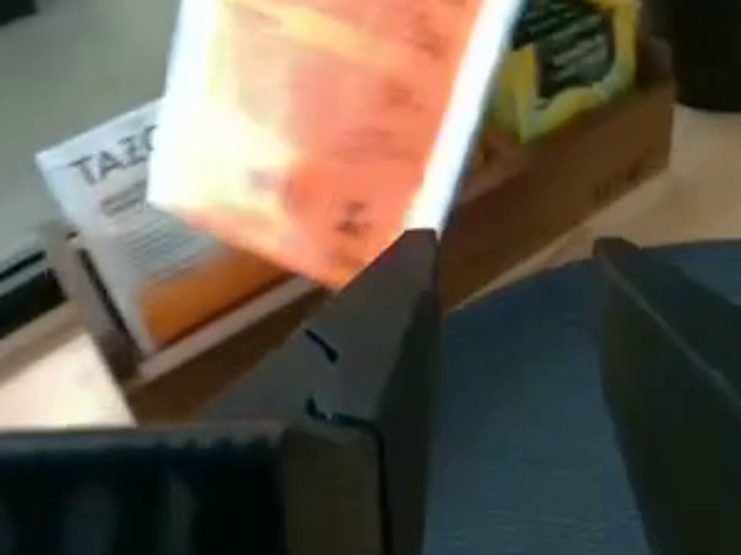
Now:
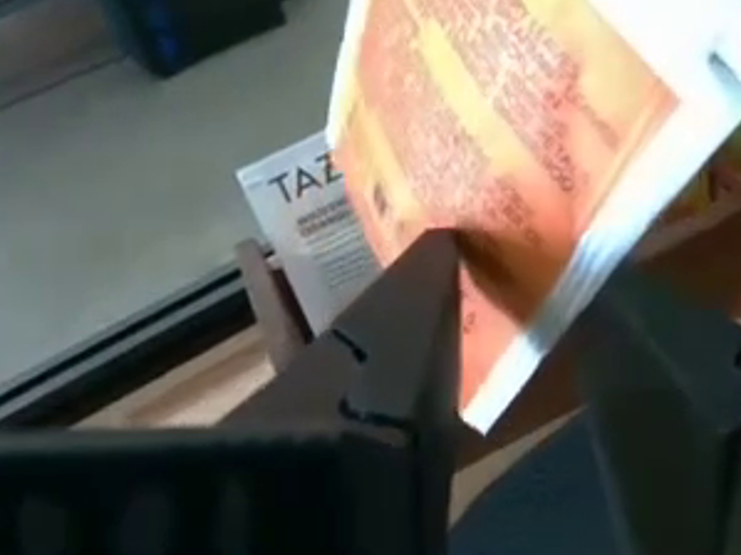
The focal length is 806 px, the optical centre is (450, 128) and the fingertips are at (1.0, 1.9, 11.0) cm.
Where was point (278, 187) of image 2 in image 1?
[80, 170]
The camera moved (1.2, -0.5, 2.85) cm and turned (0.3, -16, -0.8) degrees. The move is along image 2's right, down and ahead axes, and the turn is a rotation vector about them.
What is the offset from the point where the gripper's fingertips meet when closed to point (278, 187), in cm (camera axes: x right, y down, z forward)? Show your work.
Match in image 1: (80, 170)
Lens distortion: small
Corrected for the turn = (80, 170) rotated by (-0.3, 16, 0.8) degrees = (327, 167)
Disparity in x = 327 - 278 = 49 px
Pixels from centre = 327 - 450 = -123 px
Depth = (focal length * move right - pixels from centre * move ahead) / disparity = (806 * 1.2 - (-123) * 2.85) / 49 = (967.2 - (-350.55)) / 49 = 1317.75 / 49 = 26.9 cm
Right of the camera = (x - centre x) * depth / focal length = (278 - 450) * 26.9 / 806 = -5.7 cm
Down from the camera = (y - centre y) * depth / focal length = (187 - 128) * 26.9 / 806 = 2.0 cm
Offset = (right, down, depth) - fingertips = (-5.7, 2.0, 26.9) - (1.0, 1.9, 11.0) = (-6.7, 0.1, 15.9) cm
Between the fingers? no
